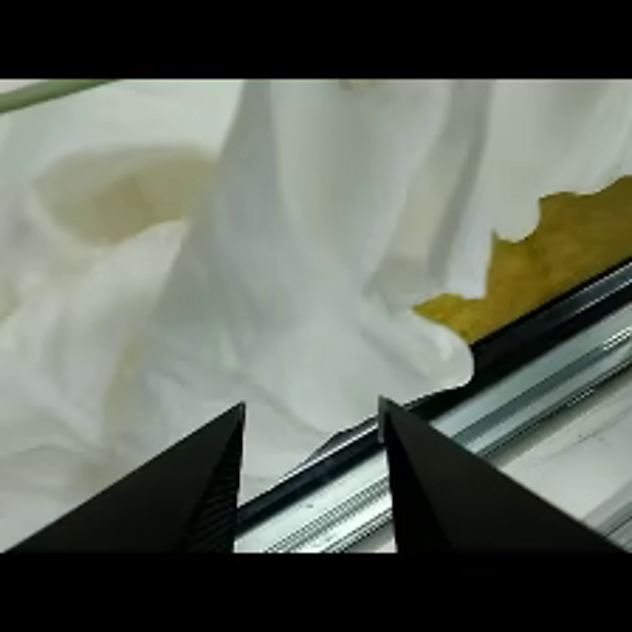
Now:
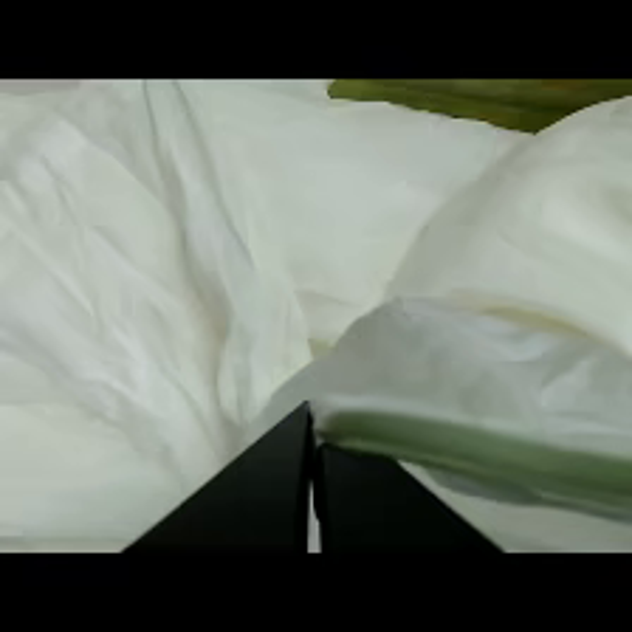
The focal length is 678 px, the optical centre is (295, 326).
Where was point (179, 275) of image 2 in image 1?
out of view
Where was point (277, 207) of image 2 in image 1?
out of view
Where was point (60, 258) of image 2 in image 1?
out of view
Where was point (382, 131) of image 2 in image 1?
out of view
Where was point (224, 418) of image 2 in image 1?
out of view
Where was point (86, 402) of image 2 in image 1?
out of view
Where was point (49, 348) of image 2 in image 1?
out of view
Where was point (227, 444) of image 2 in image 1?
out of view
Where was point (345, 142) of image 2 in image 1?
out of view
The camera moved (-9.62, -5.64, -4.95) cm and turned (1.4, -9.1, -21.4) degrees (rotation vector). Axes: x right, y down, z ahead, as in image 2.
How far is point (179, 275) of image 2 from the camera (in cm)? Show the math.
Match in image 1: out of view, so can't triangulate
Depth ≈ 29.5 cm
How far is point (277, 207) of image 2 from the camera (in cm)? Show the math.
Match in image 1: out of view, so can't triangulate
Depth ≈ 30.4 cm
